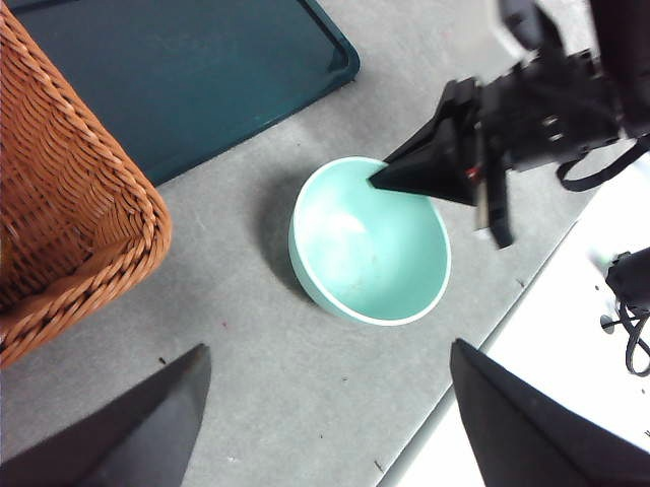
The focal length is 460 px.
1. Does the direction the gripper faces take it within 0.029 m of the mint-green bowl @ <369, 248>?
no
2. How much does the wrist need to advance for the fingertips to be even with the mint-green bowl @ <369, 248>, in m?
0.237 m
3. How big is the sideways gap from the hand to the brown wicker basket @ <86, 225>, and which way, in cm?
14.5 cm to the left
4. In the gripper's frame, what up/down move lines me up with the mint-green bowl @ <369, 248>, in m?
0.060 m down
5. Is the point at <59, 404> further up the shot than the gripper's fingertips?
no
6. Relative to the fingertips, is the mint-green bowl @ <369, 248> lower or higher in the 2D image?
higher
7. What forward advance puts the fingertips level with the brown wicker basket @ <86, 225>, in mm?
154 mm
